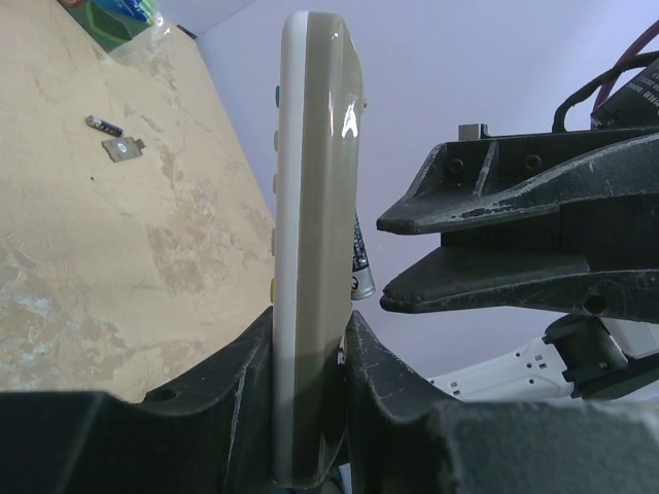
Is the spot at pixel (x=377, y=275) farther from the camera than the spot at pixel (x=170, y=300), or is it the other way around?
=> the spot at pixel (x=377, y=275)
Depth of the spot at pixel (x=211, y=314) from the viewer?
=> approximately 474 mm
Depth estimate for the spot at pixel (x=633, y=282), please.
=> approximately 143 mm
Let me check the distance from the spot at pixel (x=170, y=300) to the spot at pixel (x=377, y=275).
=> approximately 466 mm
